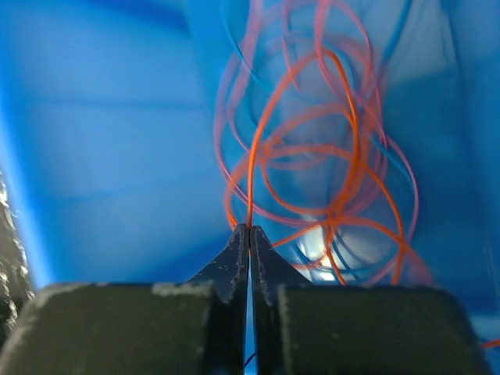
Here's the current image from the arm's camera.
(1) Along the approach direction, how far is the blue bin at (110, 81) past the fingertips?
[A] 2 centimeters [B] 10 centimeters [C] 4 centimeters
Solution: C
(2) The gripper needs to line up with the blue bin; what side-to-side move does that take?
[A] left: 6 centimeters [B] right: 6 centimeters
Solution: A
